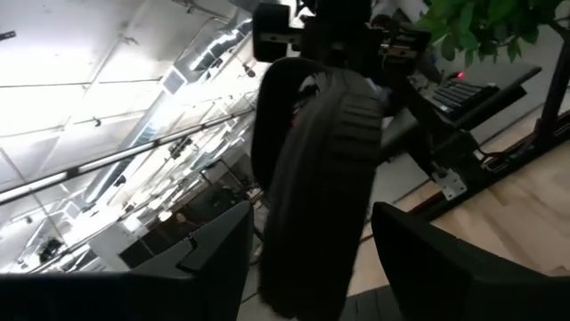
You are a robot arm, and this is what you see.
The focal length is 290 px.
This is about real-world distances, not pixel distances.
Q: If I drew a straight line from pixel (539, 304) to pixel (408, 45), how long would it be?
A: Estimated: 31.7 centimetres.
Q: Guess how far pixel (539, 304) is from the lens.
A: 4.3 centimetres from the camera.
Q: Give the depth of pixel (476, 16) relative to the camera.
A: Maybe 39.7 centimetres.
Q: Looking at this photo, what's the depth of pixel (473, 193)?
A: Maybe 71.3 centimetres.
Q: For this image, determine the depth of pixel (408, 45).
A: 30.8 centimetres.
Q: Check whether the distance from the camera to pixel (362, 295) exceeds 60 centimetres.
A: no
